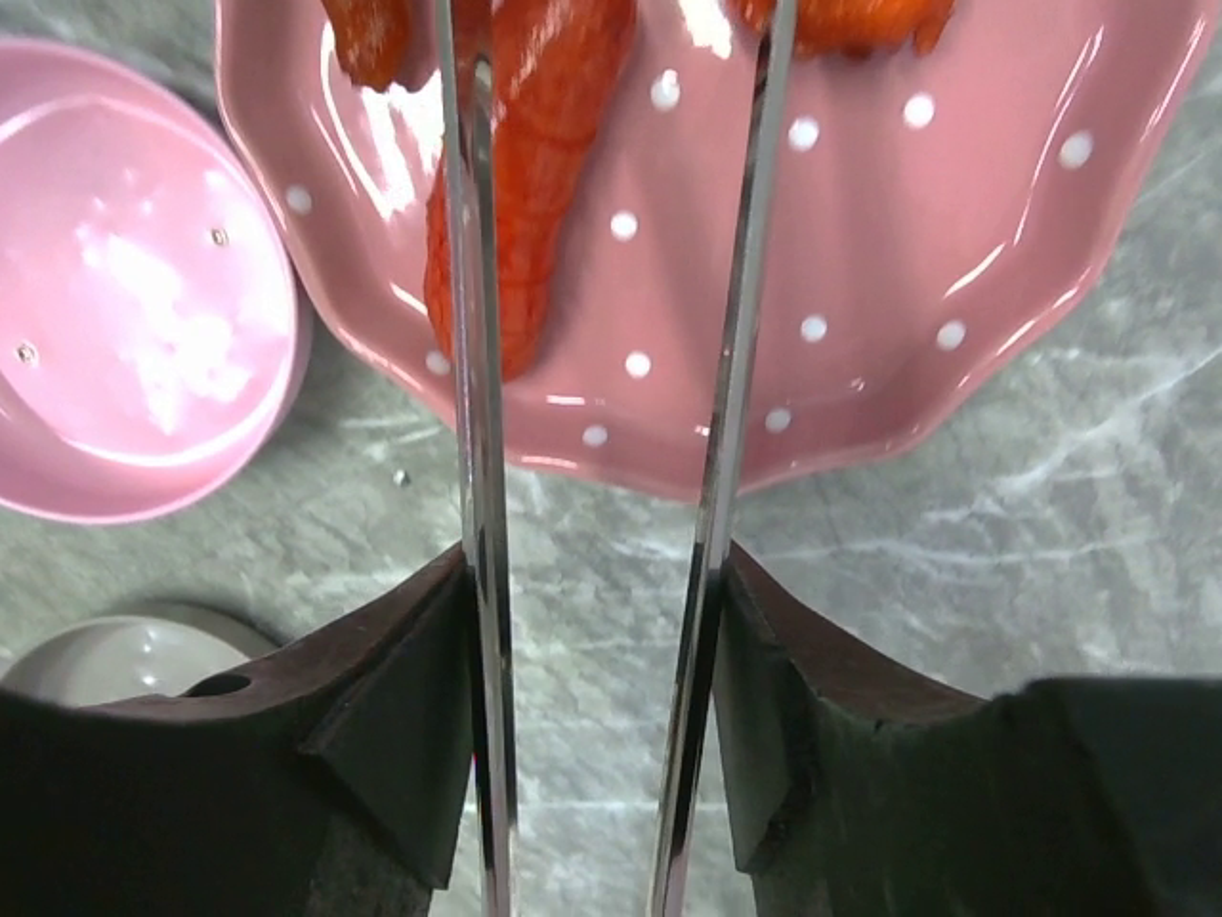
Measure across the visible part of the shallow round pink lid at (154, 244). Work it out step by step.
Real span ≈ 10.2 cm
Endpoints: (154, 85), (154, 514)
Apparent span = 514 − 85 = 429 px
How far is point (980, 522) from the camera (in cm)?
21.1
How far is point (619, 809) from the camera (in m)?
0.276
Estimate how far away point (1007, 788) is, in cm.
3.6
